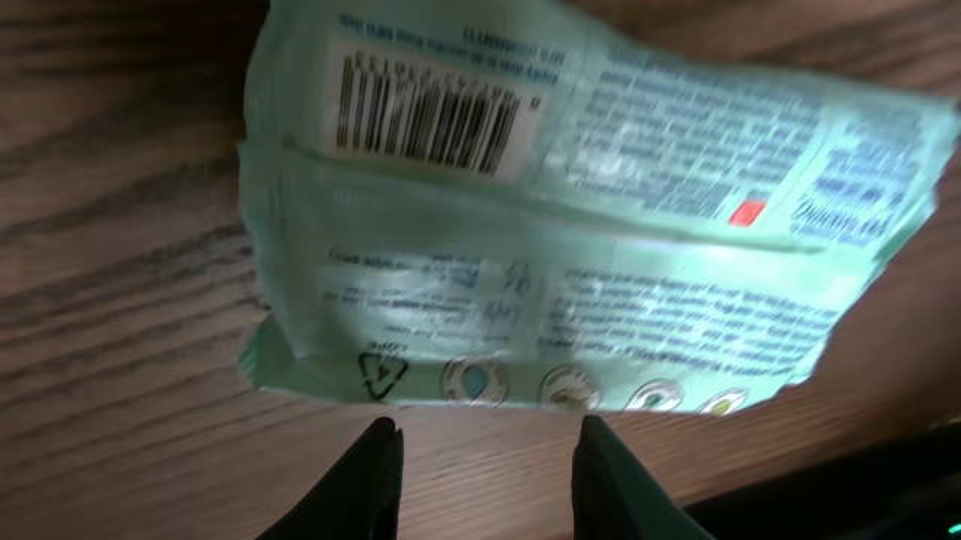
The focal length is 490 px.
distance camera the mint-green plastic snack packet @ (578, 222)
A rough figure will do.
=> 8 cm
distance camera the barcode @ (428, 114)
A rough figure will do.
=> 6 cm
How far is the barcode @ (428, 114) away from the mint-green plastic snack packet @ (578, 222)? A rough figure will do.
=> 3 cm
